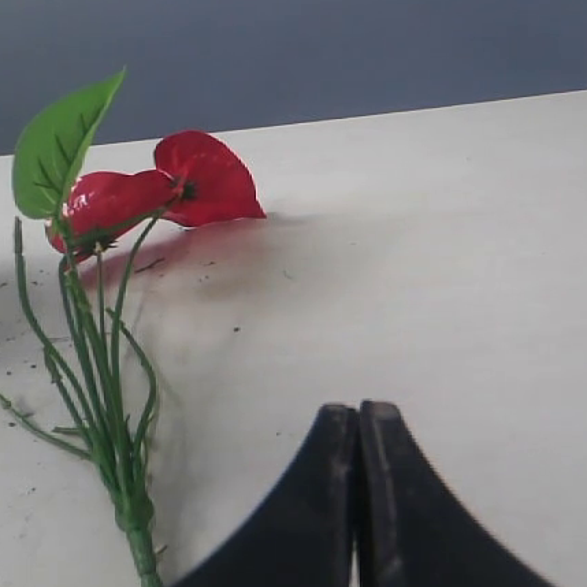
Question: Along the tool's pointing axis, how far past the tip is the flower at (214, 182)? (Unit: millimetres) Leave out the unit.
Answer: 379

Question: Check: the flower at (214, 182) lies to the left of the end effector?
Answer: yes

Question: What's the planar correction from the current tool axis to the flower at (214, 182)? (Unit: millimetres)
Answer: left: 101, down: 38

